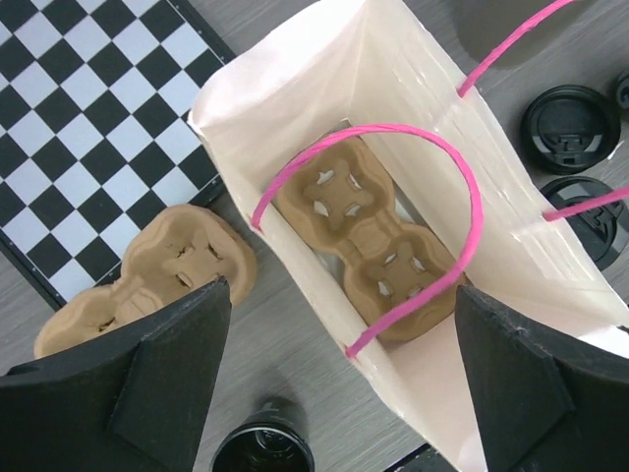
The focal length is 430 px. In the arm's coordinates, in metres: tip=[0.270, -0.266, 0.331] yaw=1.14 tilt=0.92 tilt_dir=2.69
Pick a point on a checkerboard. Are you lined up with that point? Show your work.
Checkerboard: pixel (69, 78)
Going straight down, the gripper lands at: (337, 268)
Offset right in the picture ≈ -0.279 m
Offset up in the picture ≈ 0.198 m
Picture right, in the arm's axes = (cos(yaw), sin(yaw)) = (cos(1.14), sin(1.14)) = (0.418, 0.909)
Picture up, in the arm's axes = (-sin(yaw), cos(yaw)) = (-0.909, 0.418)
Move = offset right × picture right + offset up × picture up = -0.279 × (0.418, 0.909) + 0.198 × (-0.909, 0.418) = (-0.297, -0.171) m
Goal = tip + move = (0.270, -0.266) + (-0.297, -0.171) = (-0.027, -0.437) m
Length of the move = √((-0.297)² + (-0.171)²) = 0.343 m
Lined up (within 0.02 m)? 0.343 ≥ 0.02, so no
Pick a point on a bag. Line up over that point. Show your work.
Bag: pixel (266, 97)
Going straight down, the gripper lands at: (337, 268)
Offset right in the picture ≈ -0.038 m
Offset up in the picture ≈ 0.095 m
Picture right, in the arm's axes = (cos(yaw), sin(yaw)) = (cos(1.14), sin(1.14)) = (0.418, 0.909)
Picture up, in the arm's axes = (-sin(yaw), cos(yaw)) = (-0.909, 0.418)
Move = offset right × picture right + offset up × picture up = -0.038 × (0.418, 0.909) + 0.095 × (-0.909, 0.418) = (-0.102, 0.005) m
Goal = tip + move = (0.270, -0.266) + (-0.102, 0.005) = (0.168, -0.261) m
Length of the move = √((-0.102)² + 0.005²) = 0.102 m
Lined up before the move (within 0.02 m)? 0.102 ≥ 0.02, so no
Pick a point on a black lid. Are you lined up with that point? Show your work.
Black lid: pixel (570, 130)
Going straight down, the gripper lands at: (337, 268)
Offset right in the picture ≈ 0.245 m
Offset up in the picture ≈ 0.145 m
Picture right, in the arm's axes = (cos(yaw), sin(yaw)) = (cos(1.14), sin(1.14)) = (0.418, 0.909)
Picture up, in the arm's axes = (-sin(yaw), cos(yaw)) = (-0.909, 0.418)
Move = offset right × picture right + offset up × picture up = 0.245 × (0.418, 0.909) + 0.145 × (-0.909, 0.418) = (-0.029, 0.283) m
Goal = tip + move = (0.270, -0.266) + (-0.029, 0.283) = (0.241, 0.017) m
Length of the move = √((-0.029)² + 0.283²) = 0.284 m
Lined up (within 0.02 m)? 0.284 ≥ 0.02, so no
